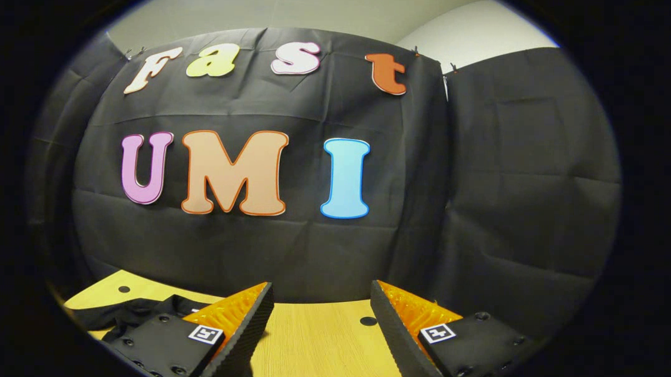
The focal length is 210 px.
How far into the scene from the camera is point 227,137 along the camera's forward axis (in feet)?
1.881

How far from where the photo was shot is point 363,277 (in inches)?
25.48

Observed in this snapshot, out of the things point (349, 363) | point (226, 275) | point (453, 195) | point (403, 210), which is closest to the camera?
point (349, 363)

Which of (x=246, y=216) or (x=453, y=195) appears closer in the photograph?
(x=246, y=216)

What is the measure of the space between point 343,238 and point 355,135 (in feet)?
1.307

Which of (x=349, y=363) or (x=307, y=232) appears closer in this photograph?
(x=349, y=363)

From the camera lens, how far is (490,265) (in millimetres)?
582

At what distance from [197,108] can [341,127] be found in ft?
1.713

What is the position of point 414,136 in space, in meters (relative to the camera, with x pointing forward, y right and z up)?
(0.754, 0.313, 0.239)

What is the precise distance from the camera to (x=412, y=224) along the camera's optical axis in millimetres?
735

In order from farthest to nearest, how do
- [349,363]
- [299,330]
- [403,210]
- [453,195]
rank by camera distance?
[453,195]
[403,210]
[299,330]
[349,363]

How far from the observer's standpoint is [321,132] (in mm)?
663

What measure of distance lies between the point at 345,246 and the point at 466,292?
23.89 inches

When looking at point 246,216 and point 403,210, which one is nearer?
point 246,216

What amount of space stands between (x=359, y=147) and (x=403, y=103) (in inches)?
13.64

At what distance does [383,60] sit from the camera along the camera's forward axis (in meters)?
0.766

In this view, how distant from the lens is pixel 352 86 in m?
0.707

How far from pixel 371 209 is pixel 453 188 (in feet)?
1.487

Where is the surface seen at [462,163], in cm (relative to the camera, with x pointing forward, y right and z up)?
(80.1, 57.4, 14.5)

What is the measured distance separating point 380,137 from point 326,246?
47.2cm

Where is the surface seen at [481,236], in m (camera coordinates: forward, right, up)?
(0.662, 0.599, -0.195)

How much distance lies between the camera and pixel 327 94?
2.217 feet

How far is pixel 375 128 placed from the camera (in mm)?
730
